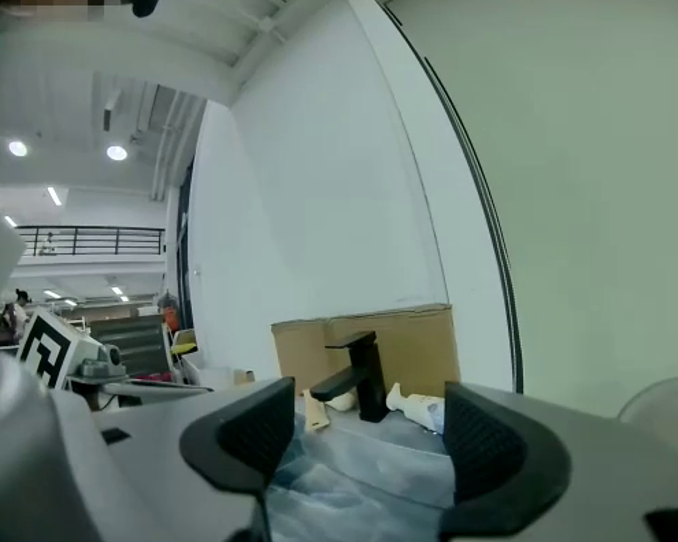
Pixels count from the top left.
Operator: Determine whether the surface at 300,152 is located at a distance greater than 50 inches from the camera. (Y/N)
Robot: N
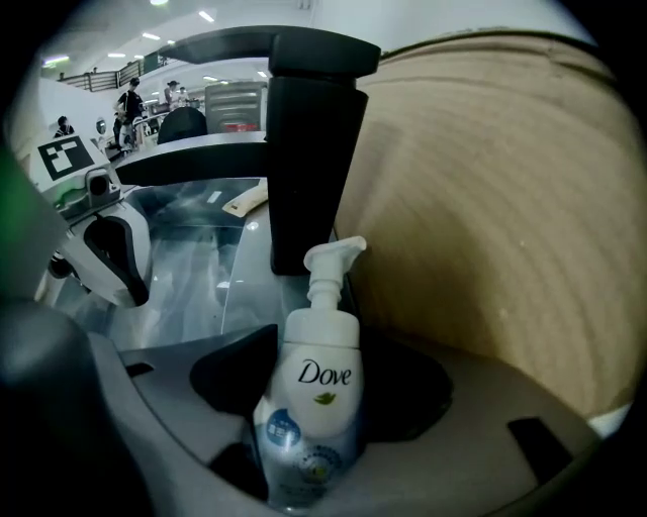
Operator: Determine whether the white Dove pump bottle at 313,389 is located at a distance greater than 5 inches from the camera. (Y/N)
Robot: N
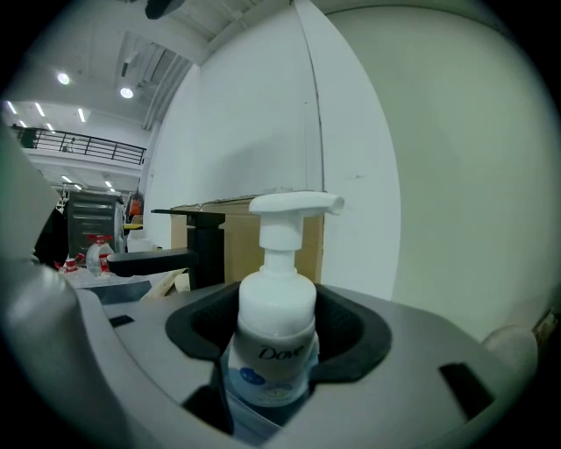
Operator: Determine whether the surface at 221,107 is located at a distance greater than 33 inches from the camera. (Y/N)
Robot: N
